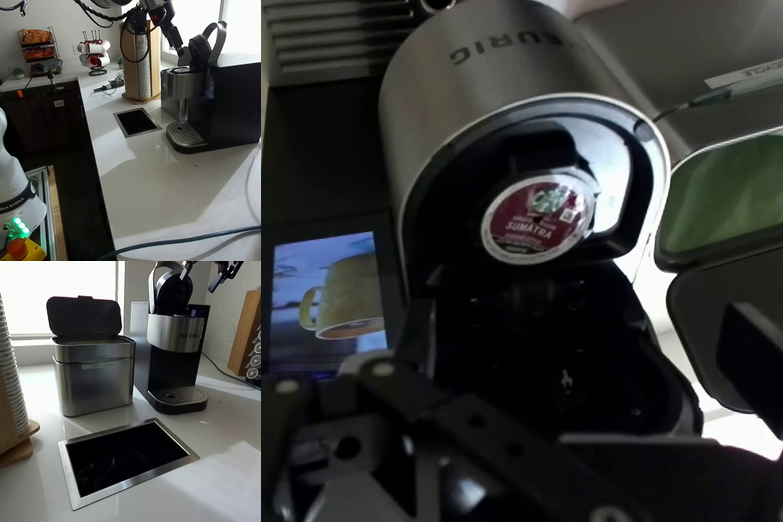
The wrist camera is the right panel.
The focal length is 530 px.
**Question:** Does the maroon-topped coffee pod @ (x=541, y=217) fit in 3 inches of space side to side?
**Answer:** yes

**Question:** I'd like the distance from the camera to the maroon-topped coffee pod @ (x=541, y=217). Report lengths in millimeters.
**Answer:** 226 millimeters

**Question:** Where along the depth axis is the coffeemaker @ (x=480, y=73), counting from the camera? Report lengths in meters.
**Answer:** 0.203 meters

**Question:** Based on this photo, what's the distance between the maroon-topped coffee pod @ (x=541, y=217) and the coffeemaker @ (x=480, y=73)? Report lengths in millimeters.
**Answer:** 64 millimeters

